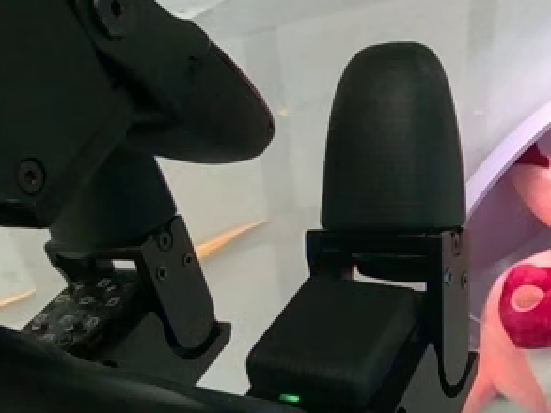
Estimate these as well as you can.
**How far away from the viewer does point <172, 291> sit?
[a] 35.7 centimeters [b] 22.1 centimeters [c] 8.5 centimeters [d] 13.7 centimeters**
[d]

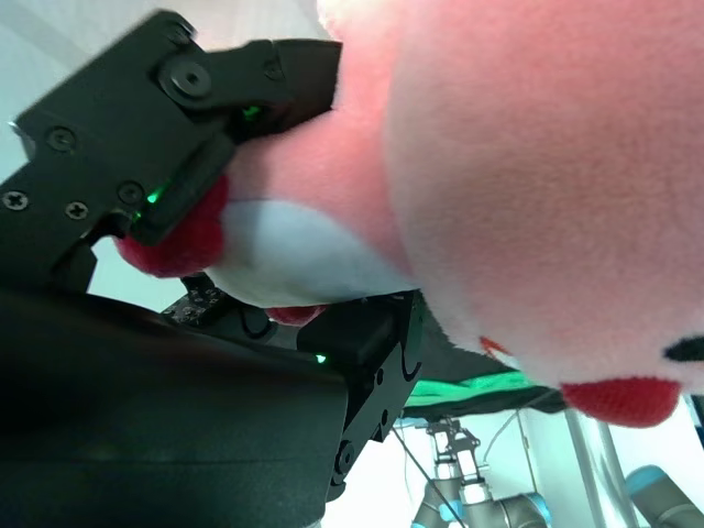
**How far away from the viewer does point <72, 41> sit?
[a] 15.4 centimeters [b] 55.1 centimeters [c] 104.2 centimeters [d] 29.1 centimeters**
[a]

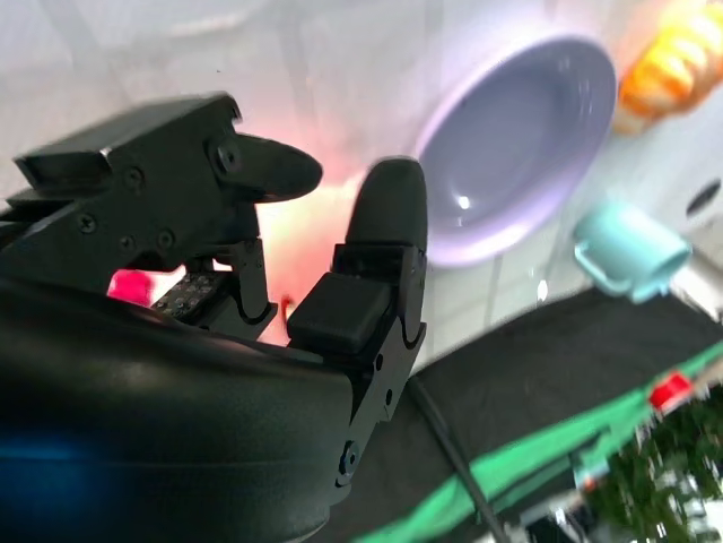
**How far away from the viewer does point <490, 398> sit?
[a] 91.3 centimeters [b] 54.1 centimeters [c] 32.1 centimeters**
[a]

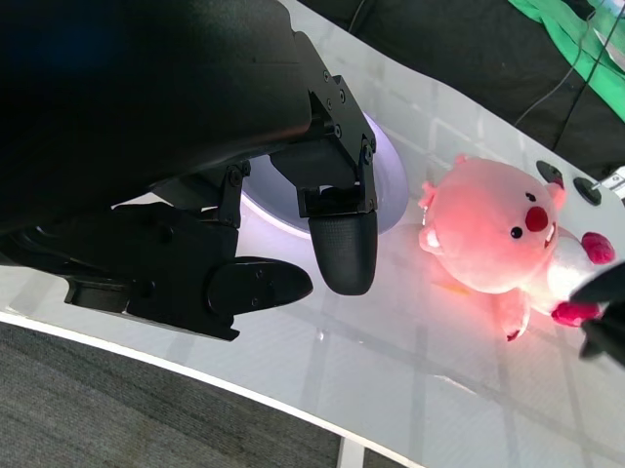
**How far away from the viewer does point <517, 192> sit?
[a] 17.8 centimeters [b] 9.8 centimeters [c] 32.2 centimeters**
[c]

